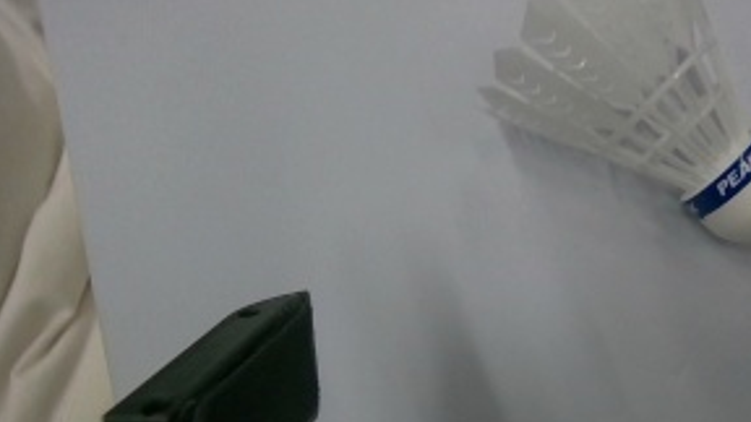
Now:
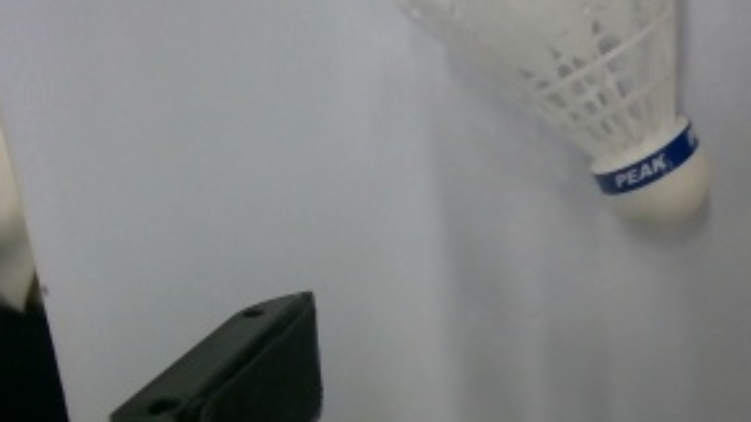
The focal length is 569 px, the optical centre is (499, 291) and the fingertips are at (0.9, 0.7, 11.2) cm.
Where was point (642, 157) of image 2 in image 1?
[728, 166]
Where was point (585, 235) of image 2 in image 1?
[683, 264]
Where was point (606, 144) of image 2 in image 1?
[686, 174]
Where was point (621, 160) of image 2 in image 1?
[708, 180]
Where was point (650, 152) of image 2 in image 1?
[735, 158]
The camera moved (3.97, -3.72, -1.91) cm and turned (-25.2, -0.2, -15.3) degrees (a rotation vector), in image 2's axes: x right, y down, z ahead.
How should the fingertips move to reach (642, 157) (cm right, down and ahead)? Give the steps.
In image 1: (728, 166)
Lens distortion: small
Without the rotation = (728, 166) rotated by (25.2, 0.2, 15.3) degrees = (843, -56)
Shift in y = -56 - 157 = -213 px
Pixels from centre = -56 - 291 = -347 px
Depth = (focal length × move down - pixels from centre × move ahead) / shift = (569 × (-3.72) - (-347) × (-1.91)) / (-213) = (-2116.68 - 662.77) / (-213) = -2779.45 / (-213) = 13.0 cm
Right of the camera = (x - centre x) × depth / focal length = (642 - 499) × 13.0 / 569 = 3.3 cm
Down from the camera = (y - centre y) × depth / focal length = (157 - 291) × 13.0 / 569 = -3.1 cm
Offset = (right, down, depth) - fingertips = (3.3, -3.1, 13.0) - (0.9, 0.7, 11.2) = (2.4, -3.8, 1.8) cm
If I closed now, would that point be between the fingertips? no
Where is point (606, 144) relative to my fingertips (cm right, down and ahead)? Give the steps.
In image 1: (686, 174)
Lens distortion: small
Without the rotation = (686, 174) rotated by (25.2, 0.2, 15.3) degrees = (792, -59)
Shift in y = -59 - 144 = -203 px
Pixels from centre = -59 - 291 = -350 px
Depth = (focal length × move down - pixels from centre × move ahead) / shift = (569 × (-3.72) - (-350) × (-1.91)) / (-203) = (-2116.68 - 668.5) / (-203) = -2785.18 / (-203) = 13.7 cm
Right of the camera = (x - centre x) × depth / focal length = (606 - 499) × 13.7 / 569 = 2.6 cm
Down from the camera = (y - centre y) × depth / focal length = (144 - 291) × 13.7 / 569 = -3.5 cm
Offset = (right, down, depth) - fingertips = (2.6, -3.5, 13.7) - (0.9, 0.7, 11.2) = (1.7, -4.2, 2.5) cm
If I closed now, would that point be between the fingertips? no
